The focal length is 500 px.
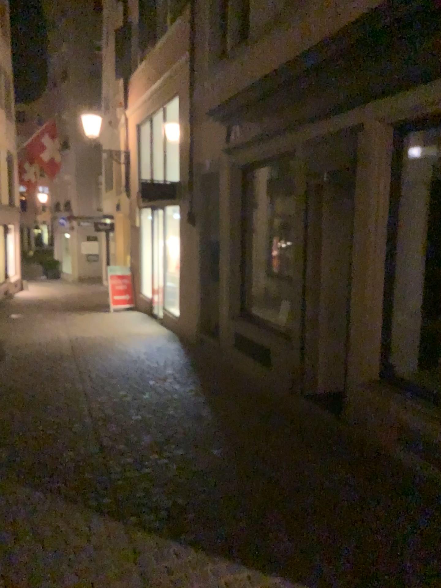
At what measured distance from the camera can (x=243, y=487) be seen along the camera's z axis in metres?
3.26

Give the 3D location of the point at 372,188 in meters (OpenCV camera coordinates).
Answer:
(1.19, -0.77, 3.86)

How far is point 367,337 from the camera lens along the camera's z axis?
4008mm

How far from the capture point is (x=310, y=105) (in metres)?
4.51

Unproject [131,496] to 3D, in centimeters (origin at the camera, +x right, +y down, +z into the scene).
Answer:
(-57, 133, 317)

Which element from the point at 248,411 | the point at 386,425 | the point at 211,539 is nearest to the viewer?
the point at 211,539

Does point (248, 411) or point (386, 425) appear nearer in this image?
point (386, 425)

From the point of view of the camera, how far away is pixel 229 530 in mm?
2748

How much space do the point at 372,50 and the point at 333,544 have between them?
3.32 meters

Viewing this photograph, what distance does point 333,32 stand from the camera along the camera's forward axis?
3.84 metres

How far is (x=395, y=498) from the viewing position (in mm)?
3037

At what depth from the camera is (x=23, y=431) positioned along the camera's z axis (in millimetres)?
4203

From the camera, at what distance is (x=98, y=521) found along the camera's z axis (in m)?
2.89

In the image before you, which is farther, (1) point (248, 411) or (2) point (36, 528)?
(1) point (248, 411)

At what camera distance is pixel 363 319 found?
3992mm

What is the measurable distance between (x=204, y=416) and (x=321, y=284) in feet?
5.68

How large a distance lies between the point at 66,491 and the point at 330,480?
175 cm

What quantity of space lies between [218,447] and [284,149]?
291 centimetres

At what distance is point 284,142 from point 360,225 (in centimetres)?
142

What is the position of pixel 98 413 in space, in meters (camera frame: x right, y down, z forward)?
(-1.15, 1.20, 4.72)

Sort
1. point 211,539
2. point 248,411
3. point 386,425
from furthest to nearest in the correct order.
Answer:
point 248,411 > point 386,425 > point 211,539

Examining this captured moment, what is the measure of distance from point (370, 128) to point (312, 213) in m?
1.20
